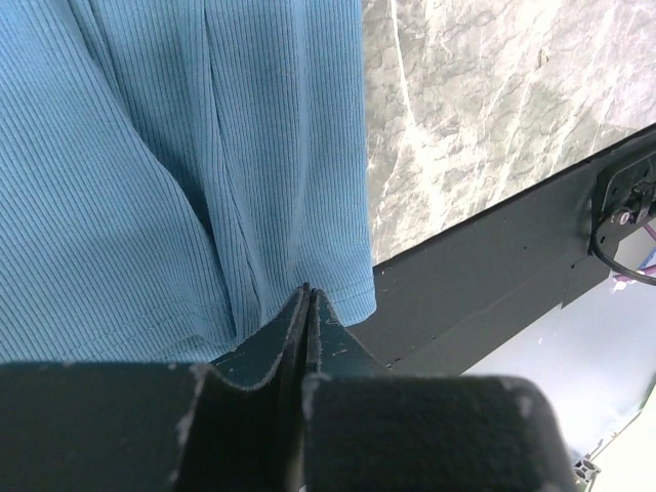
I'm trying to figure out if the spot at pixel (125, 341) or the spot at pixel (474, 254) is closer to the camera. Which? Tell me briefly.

Going with the spot at pixel (125, 341).

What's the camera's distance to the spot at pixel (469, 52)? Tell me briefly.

About 0.177 metres from the camera.

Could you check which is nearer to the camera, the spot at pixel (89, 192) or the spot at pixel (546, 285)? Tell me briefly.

The spot at pixel (89, 192), I think.

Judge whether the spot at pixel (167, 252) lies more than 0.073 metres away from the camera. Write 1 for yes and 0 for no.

1

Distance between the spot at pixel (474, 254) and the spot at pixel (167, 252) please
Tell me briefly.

I'd say 0.173 metres.

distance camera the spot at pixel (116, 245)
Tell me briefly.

It's about 0.127 metres away.

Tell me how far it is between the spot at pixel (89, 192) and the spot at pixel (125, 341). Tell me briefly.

0.054 metres or so.

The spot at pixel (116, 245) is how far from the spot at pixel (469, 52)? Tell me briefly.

It's about 0.165 metres.

